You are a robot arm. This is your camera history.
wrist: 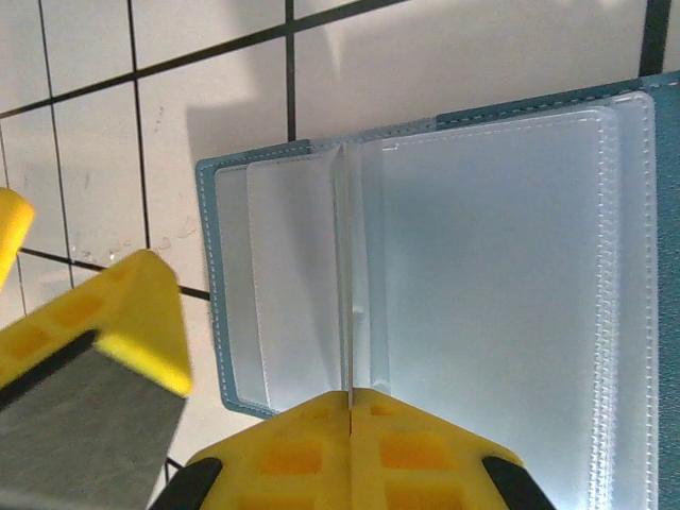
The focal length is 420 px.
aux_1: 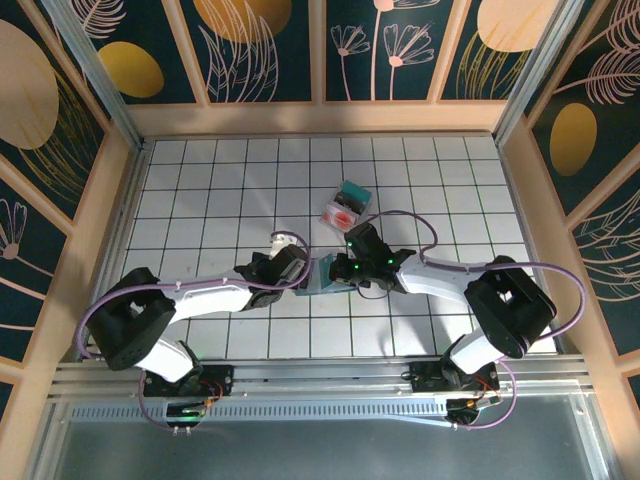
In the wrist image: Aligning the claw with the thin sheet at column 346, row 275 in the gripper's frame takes 0.0 cm to the left and 1.2 cm up.
